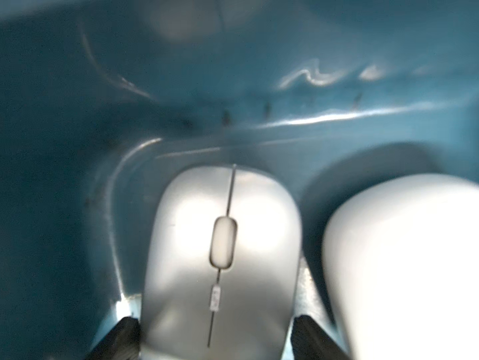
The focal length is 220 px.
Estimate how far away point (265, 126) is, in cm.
8.6
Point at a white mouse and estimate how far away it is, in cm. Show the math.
Pixel: (221, 278)
Edges: (145, 275), (294, 295)
Apparent size = √((294 − 145)² + (295 − 275)²) = 150 px
Physical size ≈ 5.4 cm
Distance = focal length × physical size ÷ apparent size = 220 × 5.4 ÷ 150 = 7.9 cm
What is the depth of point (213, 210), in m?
0.078
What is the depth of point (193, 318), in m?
0.079
